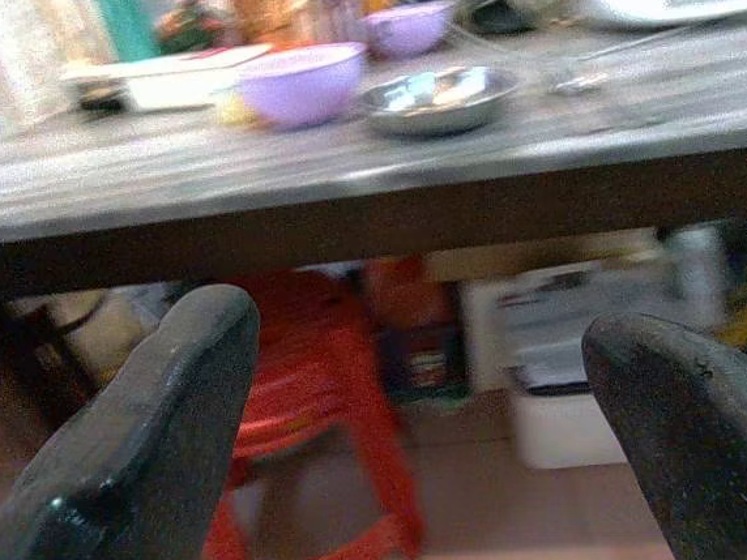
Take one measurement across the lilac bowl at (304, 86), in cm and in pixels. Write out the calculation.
Physical size ≈ 12.6 cm
Opposite edges: (243, 98), (360, 76)
Apparent size = √((360 - 243)² + (98 - 76)²) = 119 px
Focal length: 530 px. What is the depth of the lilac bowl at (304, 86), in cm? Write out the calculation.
Depth = focal length × physical size / apparent size = 530 × 12.6 / 119 = 56.1 cm
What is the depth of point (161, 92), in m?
0.760
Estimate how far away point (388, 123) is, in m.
0.481
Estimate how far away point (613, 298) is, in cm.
94.7
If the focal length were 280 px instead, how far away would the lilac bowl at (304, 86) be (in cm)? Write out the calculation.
Depth = focal length × physical size / apparent size = 280 × 12.6 / 119 = 29.6 cm
